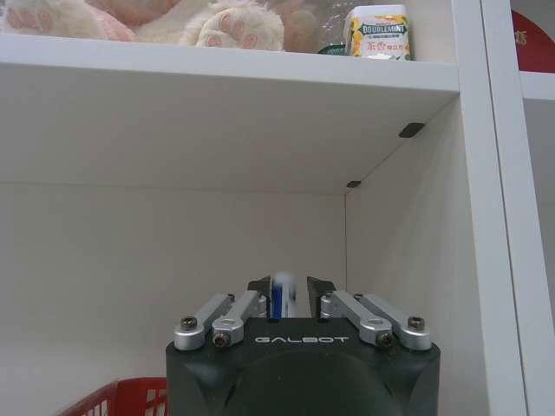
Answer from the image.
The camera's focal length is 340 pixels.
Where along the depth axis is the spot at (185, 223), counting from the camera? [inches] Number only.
15.8
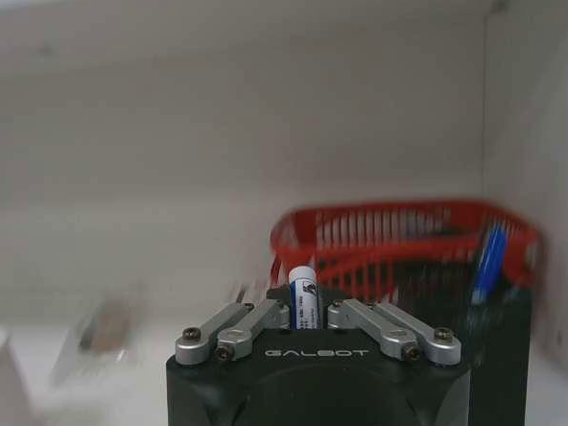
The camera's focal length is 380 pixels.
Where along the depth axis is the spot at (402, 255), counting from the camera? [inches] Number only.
12.5
